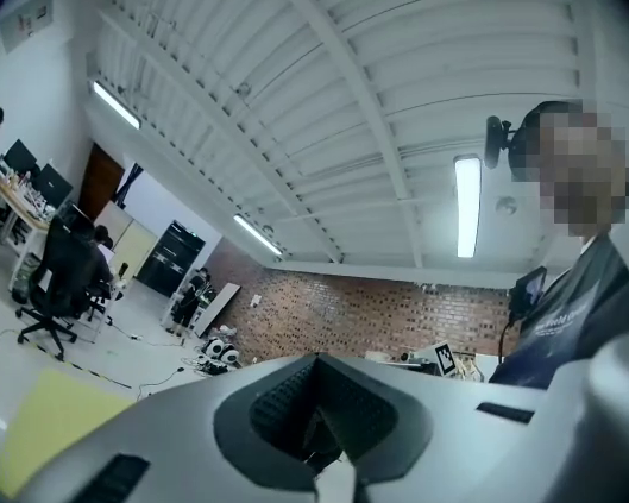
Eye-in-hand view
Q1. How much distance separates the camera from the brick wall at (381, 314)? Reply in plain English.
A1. From the lens, the brick wall at (381, 314) is about 2.45m away.

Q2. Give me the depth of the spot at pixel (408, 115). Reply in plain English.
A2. In this image, the depth of the spot at pixel (408, 115) is roughly 1.22m.

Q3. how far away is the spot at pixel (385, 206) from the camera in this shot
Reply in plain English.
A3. The distance between the lens and the spot at pixel (385, 206) is 2.15m.

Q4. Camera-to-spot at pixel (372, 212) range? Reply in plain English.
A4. The estimated depth of the spot at pixel (372, 212) from the camera is 2.32m.

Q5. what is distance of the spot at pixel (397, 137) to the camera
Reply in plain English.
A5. In camera coordinates, the spot at pixel (397, 137) has a depth of 1.42m.

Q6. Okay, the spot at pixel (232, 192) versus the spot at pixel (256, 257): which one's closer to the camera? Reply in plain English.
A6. Between the spot at pixel (232, 192) and the spot at pixel (256, 257), the one that comes first in depth is the spot at pixel (232, 192).

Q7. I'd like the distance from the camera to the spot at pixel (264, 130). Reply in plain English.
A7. The image puts the spot at pixel (264, 130) at a depth of 1.83m.

